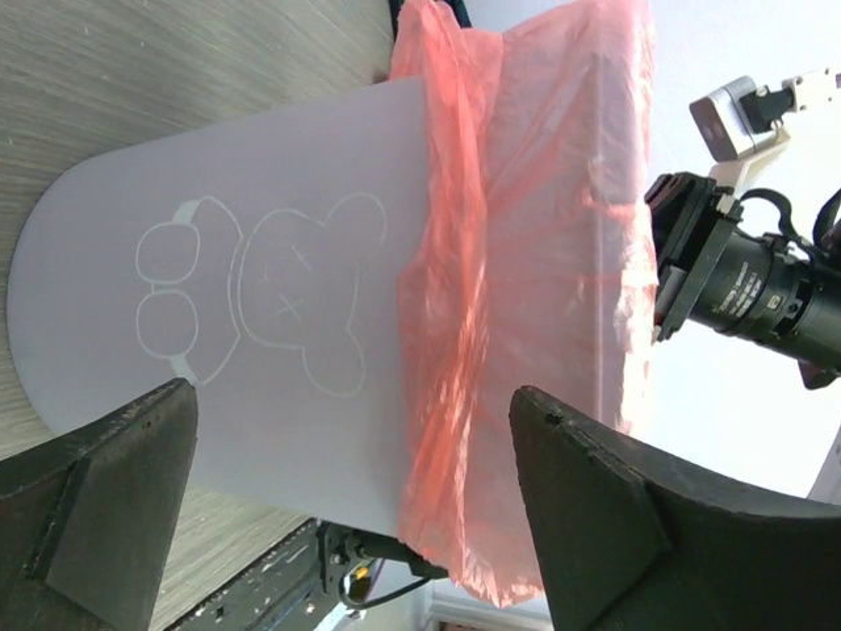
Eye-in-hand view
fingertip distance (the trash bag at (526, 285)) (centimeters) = 5.7
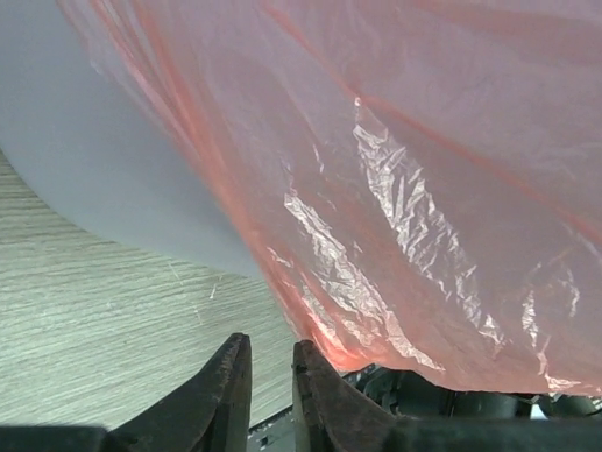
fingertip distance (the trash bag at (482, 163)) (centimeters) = 8.1
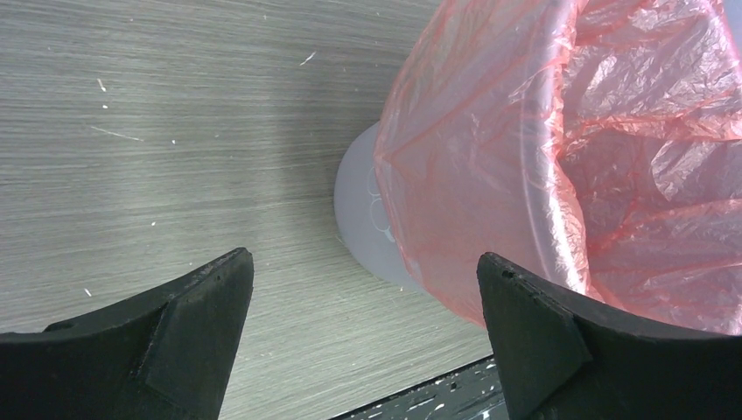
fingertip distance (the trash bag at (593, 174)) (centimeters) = 28.4
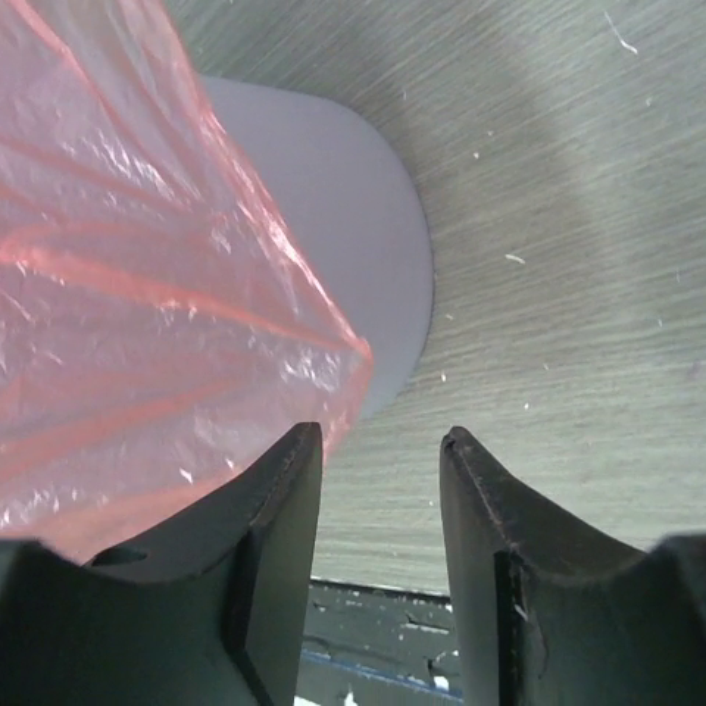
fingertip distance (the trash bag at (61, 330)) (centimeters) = 8.4
